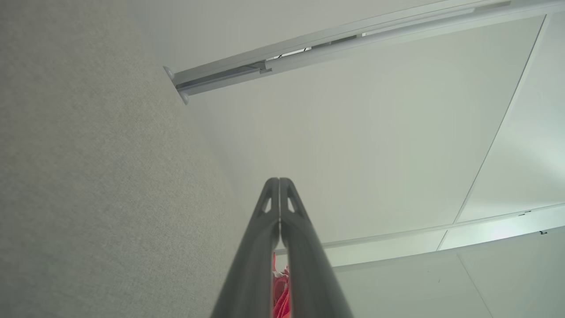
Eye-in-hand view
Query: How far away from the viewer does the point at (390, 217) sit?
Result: Depth: 107.6 cm.
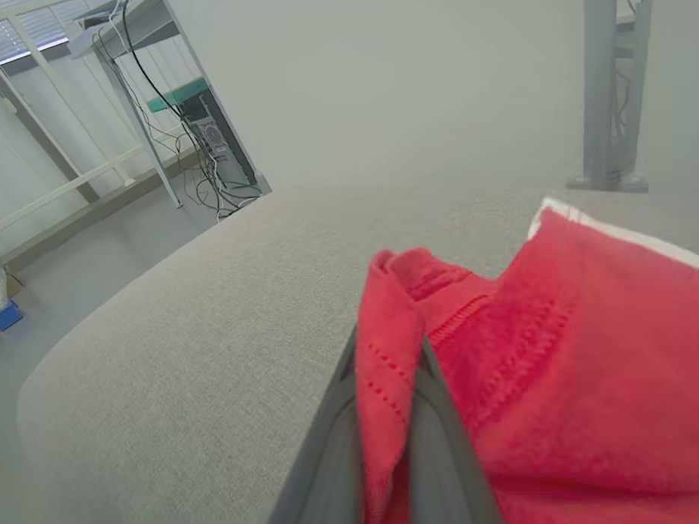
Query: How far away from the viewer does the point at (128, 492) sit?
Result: Depth: 24.6 cm.
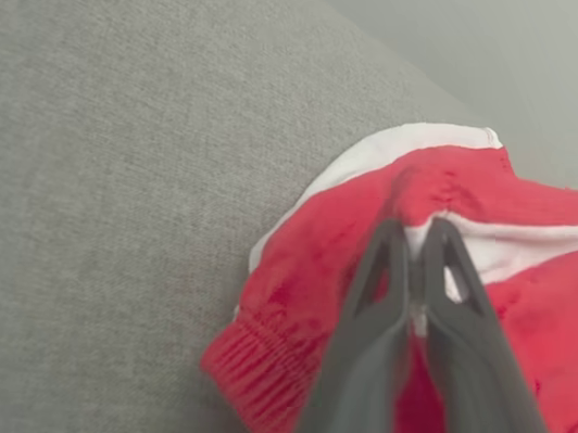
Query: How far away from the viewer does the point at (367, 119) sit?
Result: Depth: 27.7 cm.
